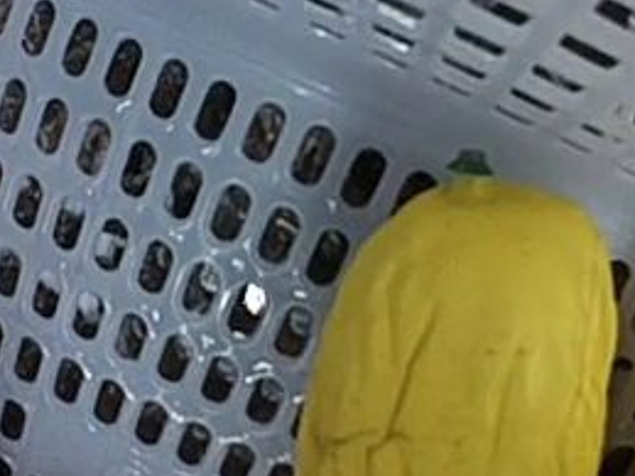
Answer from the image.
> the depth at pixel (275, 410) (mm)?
about 164 mm
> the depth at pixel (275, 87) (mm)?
about 142 mm
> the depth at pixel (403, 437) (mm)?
about 108 mm
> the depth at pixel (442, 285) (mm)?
about 107 mm
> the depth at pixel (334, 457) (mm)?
about 114 mm
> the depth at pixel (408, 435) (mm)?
about 108 mm
